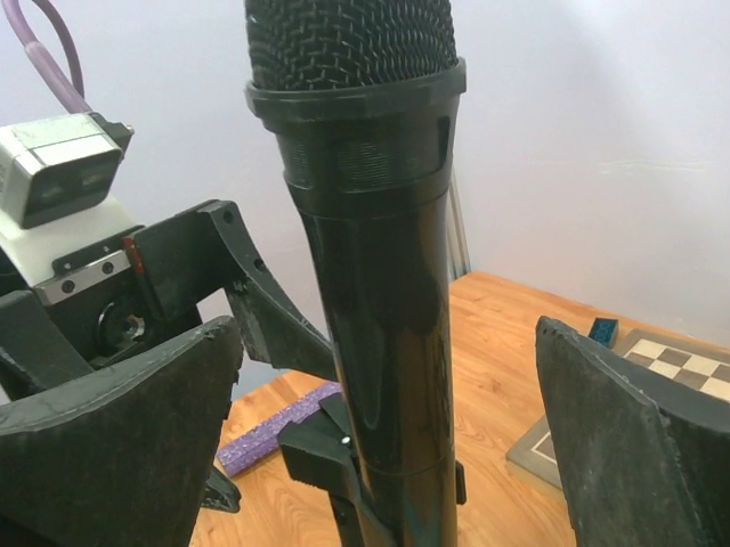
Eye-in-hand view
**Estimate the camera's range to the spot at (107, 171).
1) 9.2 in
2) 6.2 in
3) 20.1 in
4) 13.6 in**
1

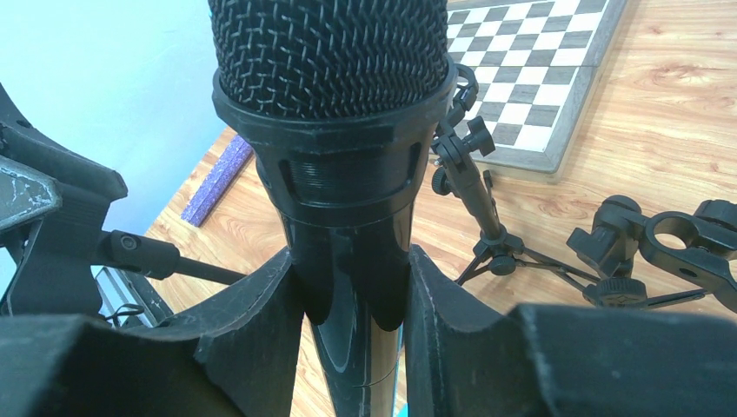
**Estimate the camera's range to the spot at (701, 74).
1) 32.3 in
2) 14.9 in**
2

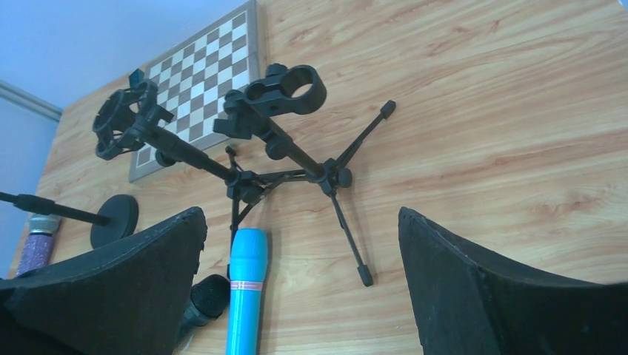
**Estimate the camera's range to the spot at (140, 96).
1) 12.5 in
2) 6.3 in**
1

